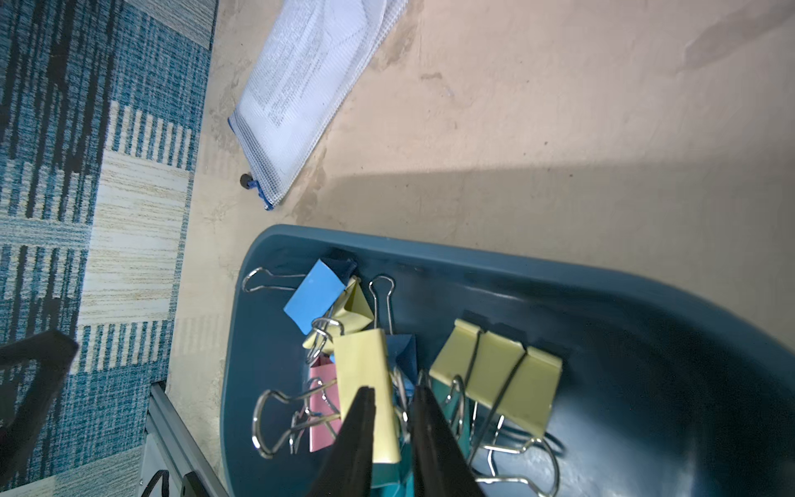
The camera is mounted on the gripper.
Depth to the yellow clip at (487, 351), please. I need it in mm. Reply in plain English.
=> The estimated depth of the yellow clip at (487, 351) from the camera is 137 mm.
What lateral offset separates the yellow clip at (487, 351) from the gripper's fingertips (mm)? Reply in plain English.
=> The lateral offset of the yellow clip at (487, 351) from the gripper fingertips is 45 mm to the right.
